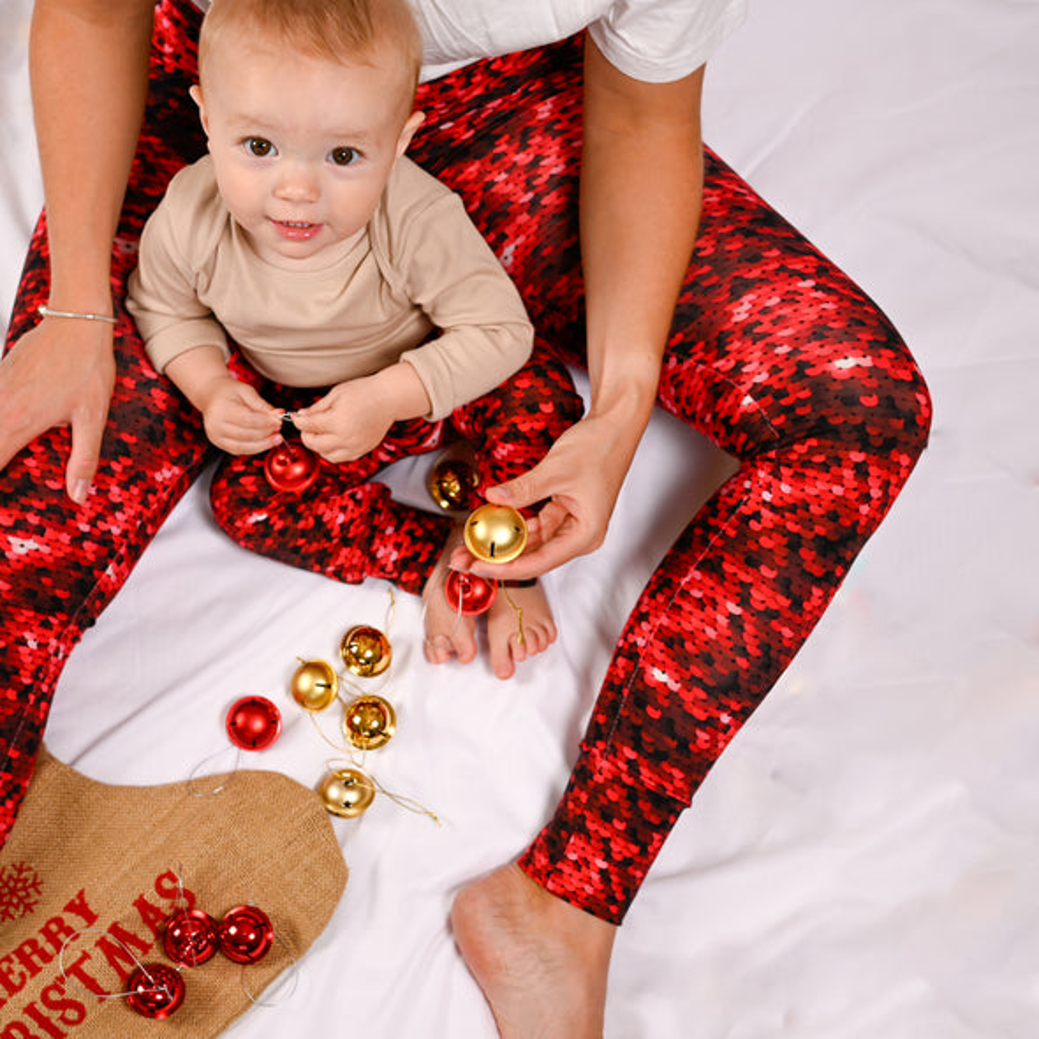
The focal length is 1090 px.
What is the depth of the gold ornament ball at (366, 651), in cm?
107.6
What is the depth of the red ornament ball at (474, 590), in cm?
106.9
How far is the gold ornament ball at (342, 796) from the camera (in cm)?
102.5
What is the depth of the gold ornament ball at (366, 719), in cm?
104.8
